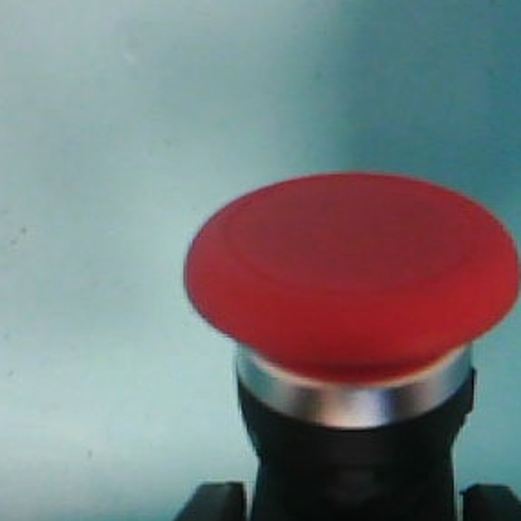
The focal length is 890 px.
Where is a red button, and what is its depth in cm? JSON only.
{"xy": [349, 278], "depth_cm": 10.4}
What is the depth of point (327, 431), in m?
0.105
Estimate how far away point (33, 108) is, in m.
0.200
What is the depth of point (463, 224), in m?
0.116
